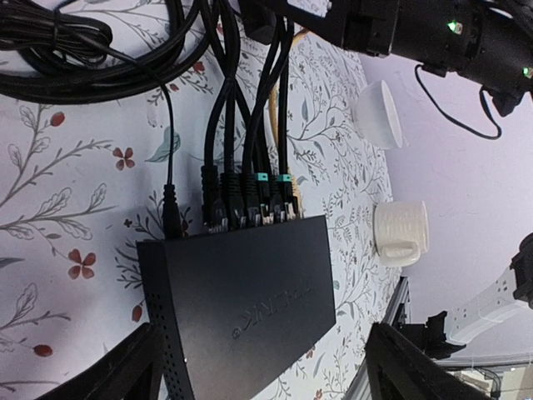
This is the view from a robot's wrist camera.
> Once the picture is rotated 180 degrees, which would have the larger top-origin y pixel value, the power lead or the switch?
the power lead
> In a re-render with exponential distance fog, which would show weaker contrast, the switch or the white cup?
the white cup
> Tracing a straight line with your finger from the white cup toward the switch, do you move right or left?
left
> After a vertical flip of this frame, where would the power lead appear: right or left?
left
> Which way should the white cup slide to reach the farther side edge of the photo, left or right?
left
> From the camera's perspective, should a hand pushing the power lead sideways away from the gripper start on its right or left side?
right
